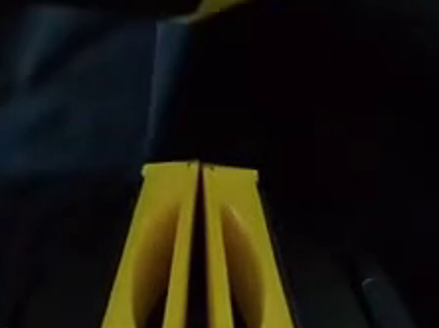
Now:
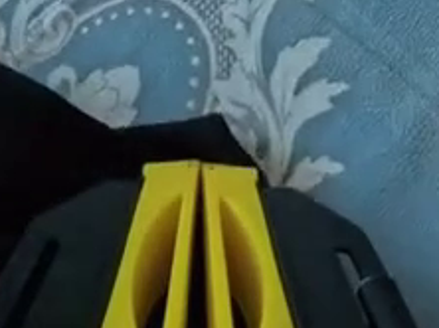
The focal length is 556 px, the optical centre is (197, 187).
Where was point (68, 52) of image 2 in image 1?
out of view
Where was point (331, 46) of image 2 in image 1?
out of view
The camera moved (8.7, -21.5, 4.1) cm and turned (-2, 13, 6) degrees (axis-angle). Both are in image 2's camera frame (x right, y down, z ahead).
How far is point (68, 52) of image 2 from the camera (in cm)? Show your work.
Match in image 1: out of view, so can't triangulate
Estimated depth ≈ 28.9 cm
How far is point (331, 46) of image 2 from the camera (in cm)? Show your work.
Match in image 1: out of view, so can't triangulate
Estimated depth ≈ 24.1 cm
